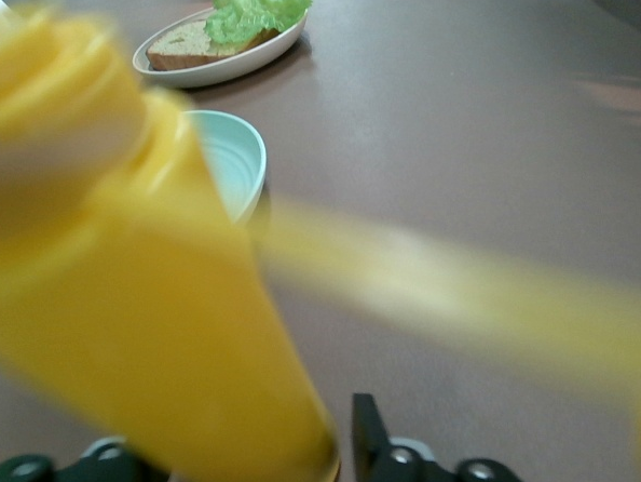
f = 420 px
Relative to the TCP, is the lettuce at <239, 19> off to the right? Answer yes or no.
No
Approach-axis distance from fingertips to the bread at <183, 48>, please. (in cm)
31.0 centimeters
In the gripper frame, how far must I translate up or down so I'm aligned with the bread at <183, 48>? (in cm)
Up by 25.1 centimeters
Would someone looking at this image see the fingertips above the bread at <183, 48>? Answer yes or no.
No
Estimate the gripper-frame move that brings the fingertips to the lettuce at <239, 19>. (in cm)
Left by 4.6 centimeters, up by 27.0 centimeters and forward by 28.8 centimeters
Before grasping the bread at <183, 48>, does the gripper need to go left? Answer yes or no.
Yes
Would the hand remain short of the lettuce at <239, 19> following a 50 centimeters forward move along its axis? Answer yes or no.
No
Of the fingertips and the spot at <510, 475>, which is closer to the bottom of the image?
The spot at <510, 475>
